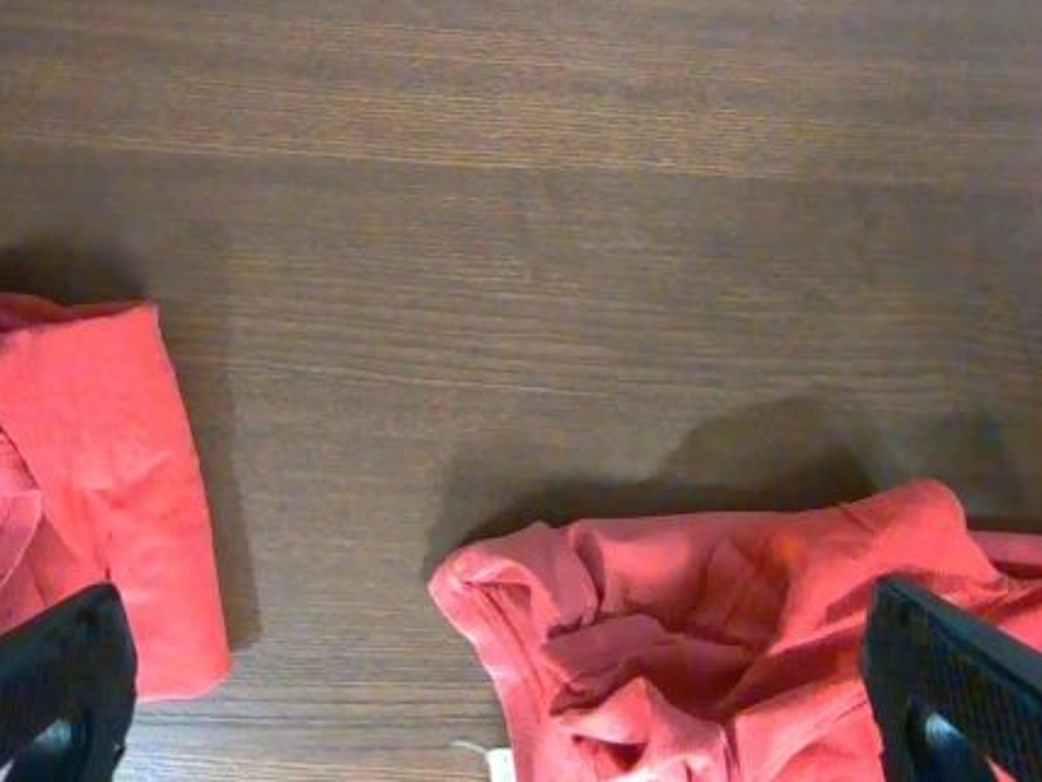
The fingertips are 0.27 meters off the work surface.
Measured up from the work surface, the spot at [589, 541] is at 0.03 meters.
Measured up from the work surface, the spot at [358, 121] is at 0.00 meters.
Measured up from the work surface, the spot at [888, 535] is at 0.05 meters.
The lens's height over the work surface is 0.37 meters.
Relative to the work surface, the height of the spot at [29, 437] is 0.05 meters.
